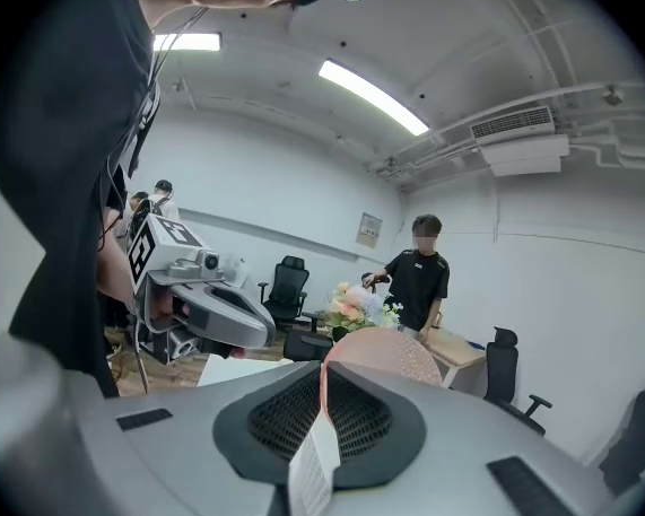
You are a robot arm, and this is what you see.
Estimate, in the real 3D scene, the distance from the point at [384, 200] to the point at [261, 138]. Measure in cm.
236.2 cm
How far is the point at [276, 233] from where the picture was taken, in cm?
It's about 256.0 cm away.
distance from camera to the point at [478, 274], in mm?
Somewhere near 1738 mm.
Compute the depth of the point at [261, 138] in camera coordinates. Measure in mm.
Roughly 2250 mm.
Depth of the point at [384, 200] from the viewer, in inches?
Somewhere near 122.1 in.
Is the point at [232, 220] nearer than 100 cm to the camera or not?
No
